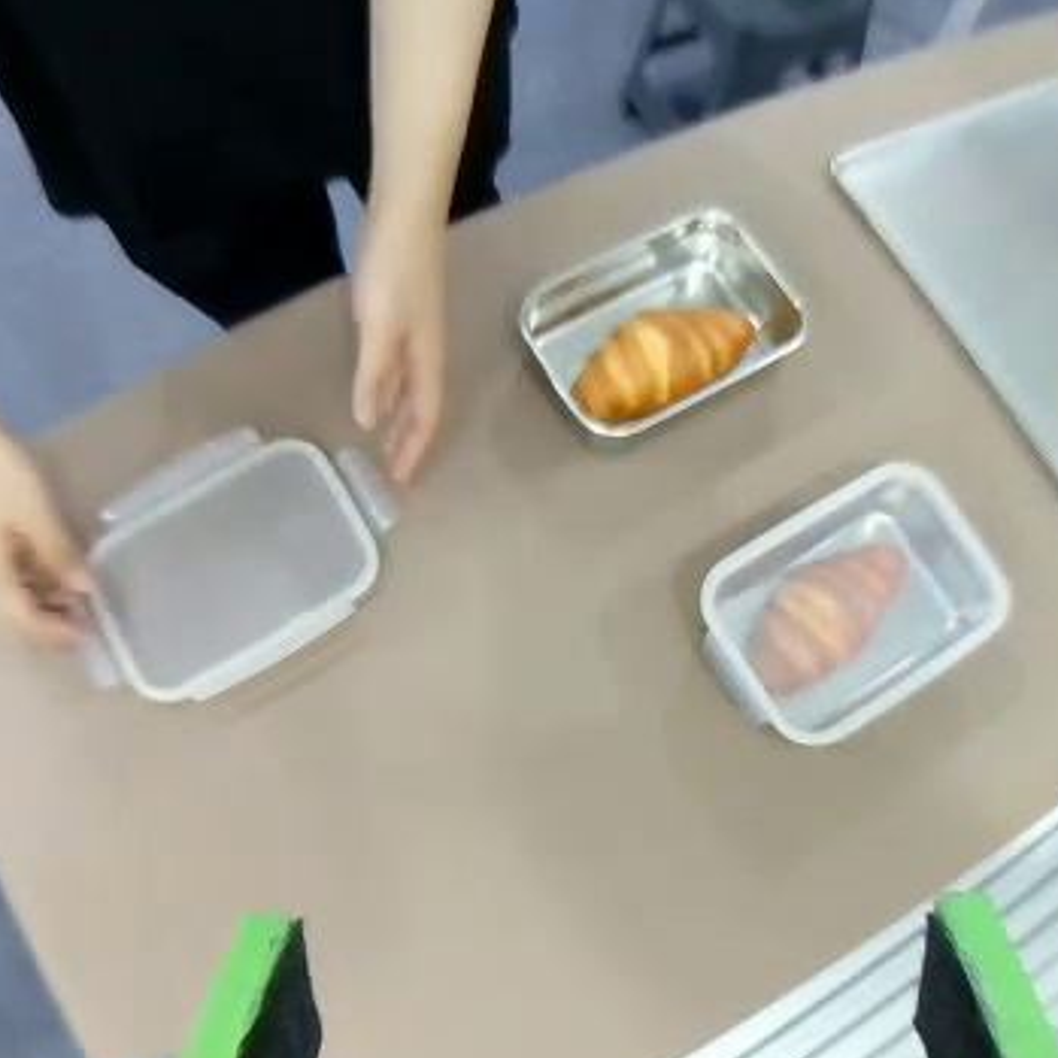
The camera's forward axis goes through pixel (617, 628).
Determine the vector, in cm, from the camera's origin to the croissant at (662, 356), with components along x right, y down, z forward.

(3.0, -18.4, 72.7)

